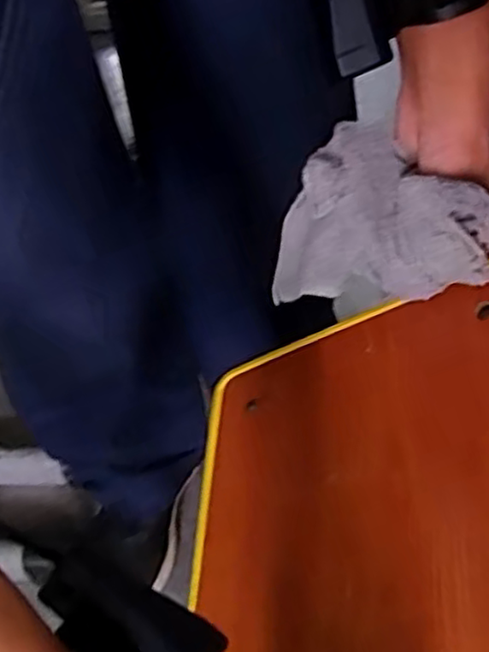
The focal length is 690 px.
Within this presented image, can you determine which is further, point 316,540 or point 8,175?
point 8,175

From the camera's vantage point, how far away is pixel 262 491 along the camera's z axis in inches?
17.00

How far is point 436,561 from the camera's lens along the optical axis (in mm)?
324

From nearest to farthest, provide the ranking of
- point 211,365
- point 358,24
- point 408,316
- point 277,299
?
point 358,24, point 408,316, point 277,299, point 211,365

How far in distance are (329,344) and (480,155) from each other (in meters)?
0.153

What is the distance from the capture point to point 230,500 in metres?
0.443

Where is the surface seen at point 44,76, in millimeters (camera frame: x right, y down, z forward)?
(-130, -160, 496)

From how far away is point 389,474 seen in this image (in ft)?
1.231

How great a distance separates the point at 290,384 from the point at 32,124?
238 mm

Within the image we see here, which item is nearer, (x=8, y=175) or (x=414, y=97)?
(x=414, y=97)

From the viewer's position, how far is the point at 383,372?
425mm

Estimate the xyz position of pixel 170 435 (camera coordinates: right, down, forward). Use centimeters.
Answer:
(-8.2, 12.4, 76.7)

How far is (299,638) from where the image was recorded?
0.347 metres

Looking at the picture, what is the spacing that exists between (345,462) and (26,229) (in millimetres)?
259

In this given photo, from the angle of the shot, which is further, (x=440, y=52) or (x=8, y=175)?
(x=8, y=175)

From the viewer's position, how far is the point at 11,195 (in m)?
0.467

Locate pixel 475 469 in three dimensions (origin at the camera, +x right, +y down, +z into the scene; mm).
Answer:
(117, 72, 333)

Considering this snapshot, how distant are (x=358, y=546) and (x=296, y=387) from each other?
13.8 centimetres

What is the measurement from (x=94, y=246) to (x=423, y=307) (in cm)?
25.9

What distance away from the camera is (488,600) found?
0.294 meters

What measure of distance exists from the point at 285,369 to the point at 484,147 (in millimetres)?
193

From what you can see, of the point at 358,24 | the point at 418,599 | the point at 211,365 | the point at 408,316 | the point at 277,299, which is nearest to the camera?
the point at 418,599

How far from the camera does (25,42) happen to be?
0.462 meters
